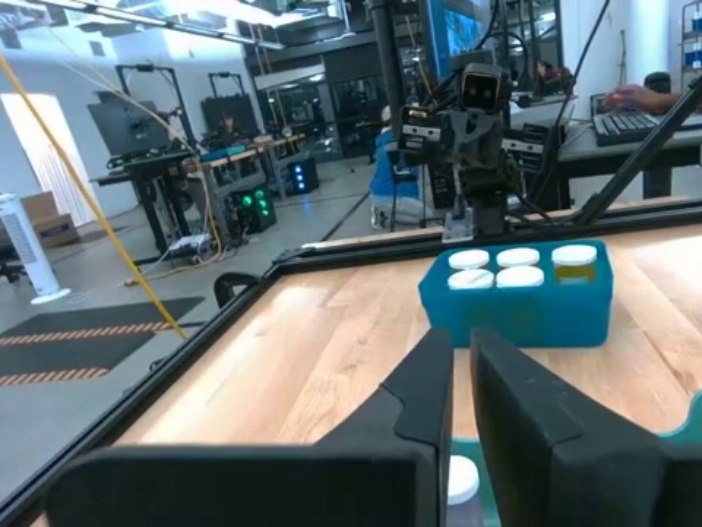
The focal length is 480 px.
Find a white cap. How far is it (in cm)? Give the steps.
Pixel: (518, 277)
Edges: (496, 277), (543, 277)
Apparent size = 543 - 496 = 47 px
True size ≈ 4.4 cm
Distance from the camera = focal length * true size / apparent size = 480 * 4.4 / 47 = 44.9 cm
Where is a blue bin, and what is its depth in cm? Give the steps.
Pixel: (553, 315)
Edges: (420, 293), (612, 293)
Apparent size = 612 - 420 = 192 px
True size ≈ 17.4 cm
Distance from the camera = focal length * true size / apparent size = 480 * 17.4 / 192 = 43.5 cm
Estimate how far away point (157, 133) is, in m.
3.921
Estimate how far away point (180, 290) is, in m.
3.630
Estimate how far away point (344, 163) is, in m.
5.709
